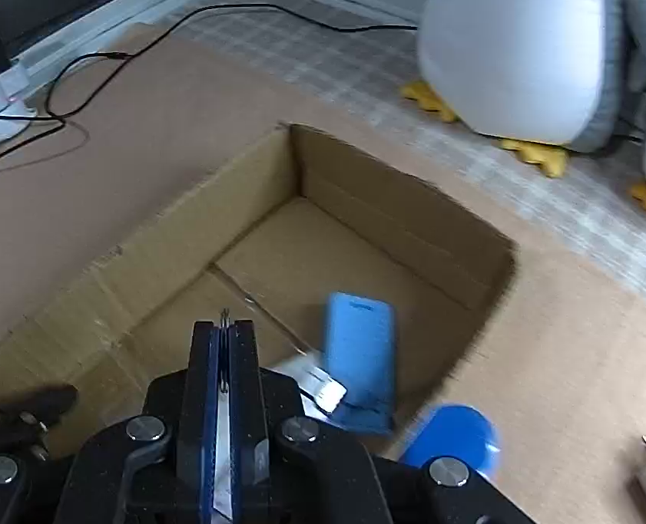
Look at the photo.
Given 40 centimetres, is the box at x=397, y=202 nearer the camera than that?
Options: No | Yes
Yes
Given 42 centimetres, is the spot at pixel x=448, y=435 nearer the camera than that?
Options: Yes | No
Yes
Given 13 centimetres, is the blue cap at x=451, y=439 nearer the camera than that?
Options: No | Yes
No
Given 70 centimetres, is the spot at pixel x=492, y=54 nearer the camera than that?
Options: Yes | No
Yes
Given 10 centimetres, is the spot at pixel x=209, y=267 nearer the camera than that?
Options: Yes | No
No
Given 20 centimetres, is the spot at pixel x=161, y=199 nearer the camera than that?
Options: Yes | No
No
